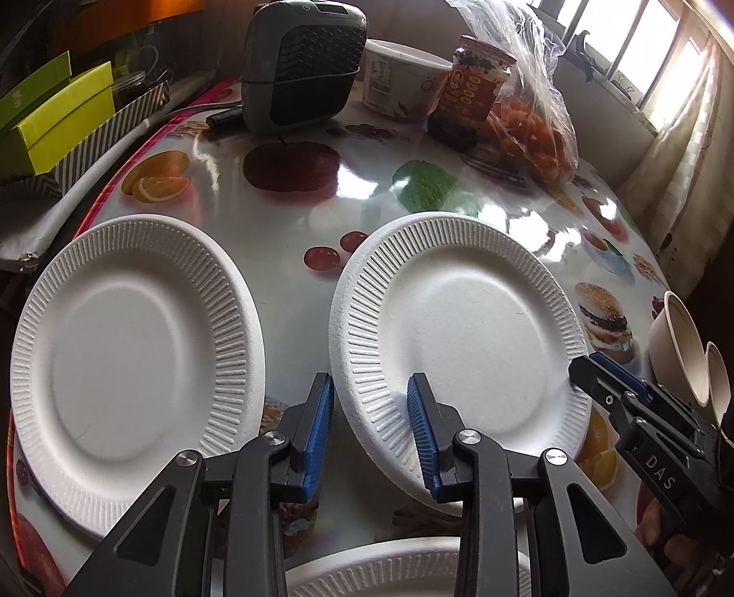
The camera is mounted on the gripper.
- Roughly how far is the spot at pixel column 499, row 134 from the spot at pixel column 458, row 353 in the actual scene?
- It's about 30.2 centimetres.
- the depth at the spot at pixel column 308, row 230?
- Approximately 17.8 centimetres.
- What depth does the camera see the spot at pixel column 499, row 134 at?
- 29.9 centimetres.
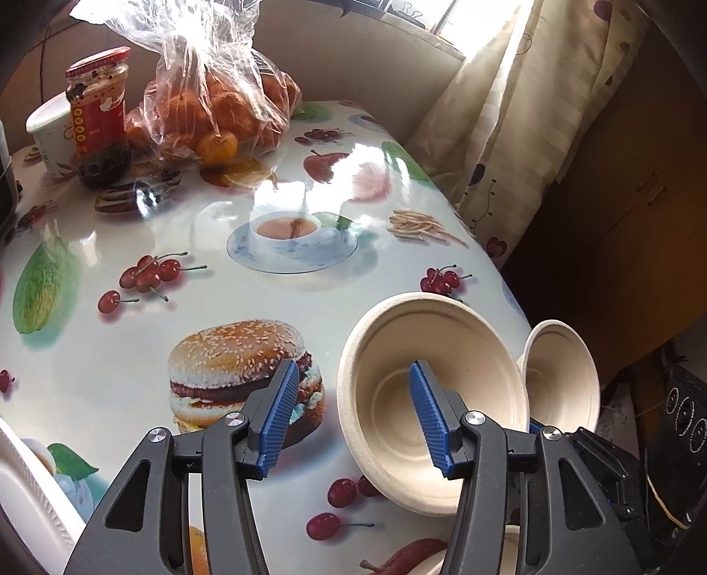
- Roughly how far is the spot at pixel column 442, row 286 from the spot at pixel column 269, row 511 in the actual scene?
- It's about 22.8 centimetres.
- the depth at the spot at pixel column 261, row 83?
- Approximately 21.9 centimetres.
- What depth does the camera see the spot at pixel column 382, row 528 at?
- 12.4 centimetres.
